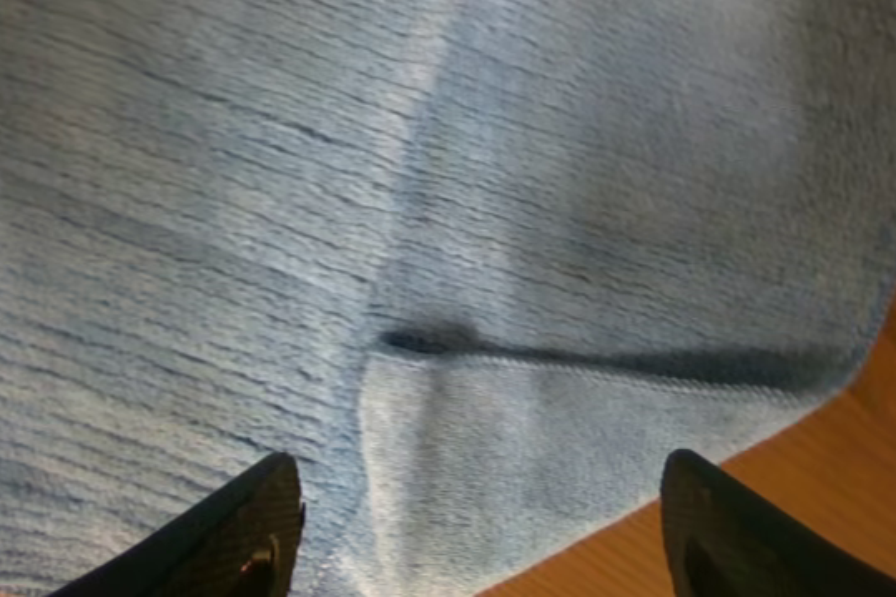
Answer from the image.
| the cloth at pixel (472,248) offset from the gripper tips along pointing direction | 3.6 inches. |
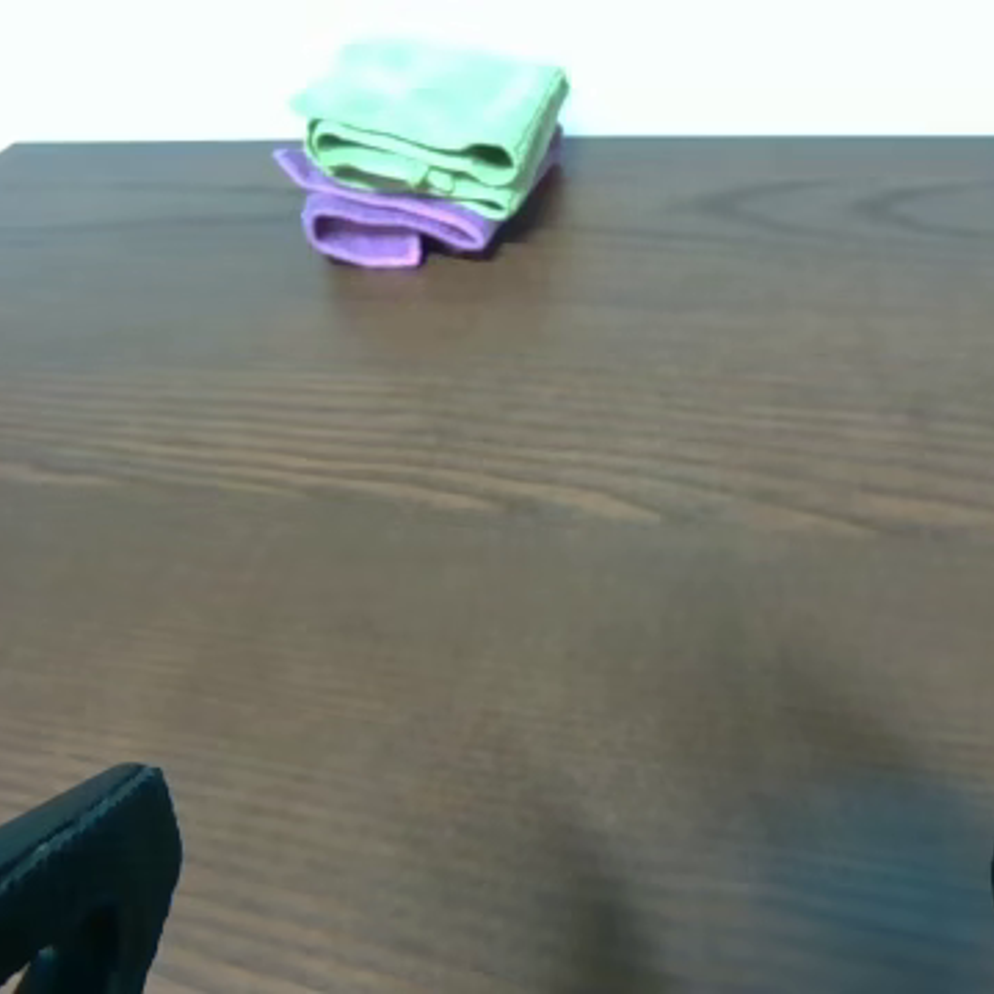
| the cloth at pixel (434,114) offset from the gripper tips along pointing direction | 16.7 inches. |
